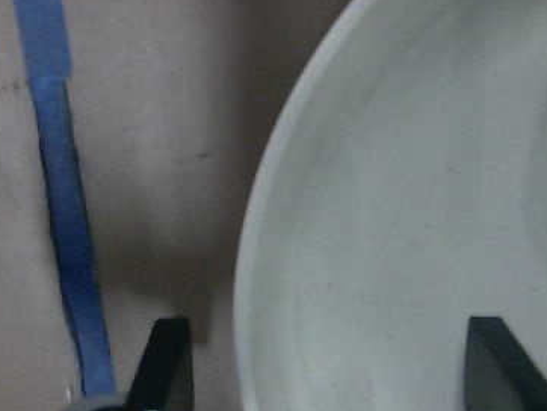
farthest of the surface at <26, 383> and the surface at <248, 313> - The surface at <26, 383>.
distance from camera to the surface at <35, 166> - 15.9 centimeters.
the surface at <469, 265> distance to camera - 17.6 centimeters.
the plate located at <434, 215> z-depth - 17.1 centimeters.
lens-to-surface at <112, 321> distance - 17.0 centimeters.
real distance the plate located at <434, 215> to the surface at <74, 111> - 8.8 centimeters.
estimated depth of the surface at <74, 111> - 15.7 centimeters.
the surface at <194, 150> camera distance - 16.2 centimeters.
